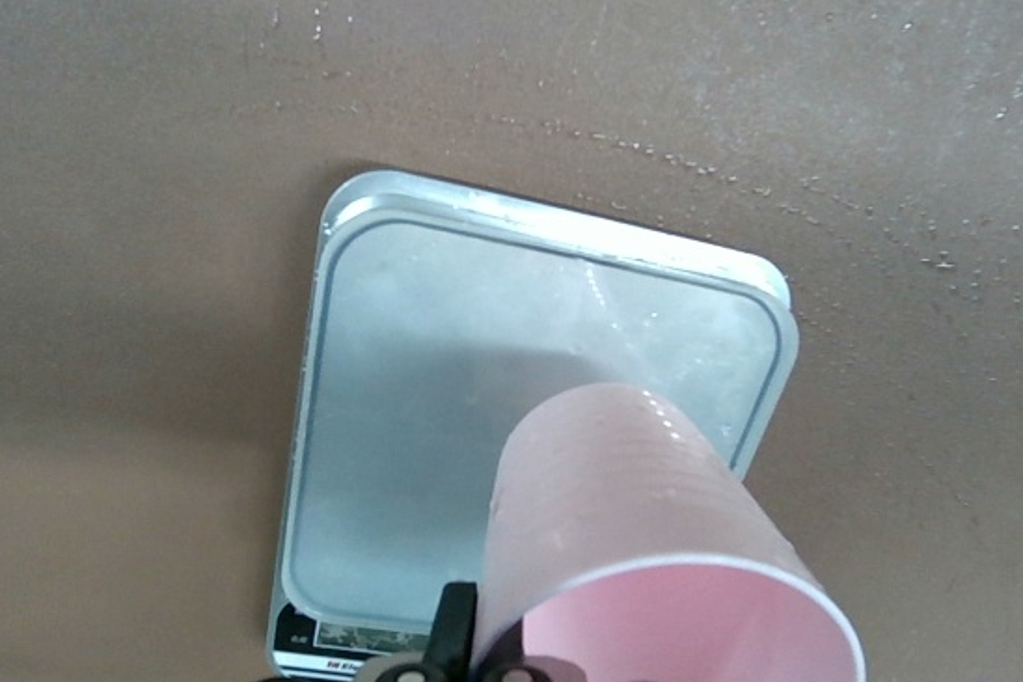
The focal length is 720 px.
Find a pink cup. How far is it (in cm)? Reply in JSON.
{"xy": [643, 531], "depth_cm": 12.3}
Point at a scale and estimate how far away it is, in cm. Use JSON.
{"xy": [427, 354], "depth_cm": 20.6}
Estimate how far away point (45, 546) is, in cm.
26.7
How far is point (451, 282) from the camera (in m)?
0.198
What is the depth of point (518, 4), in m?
0.203
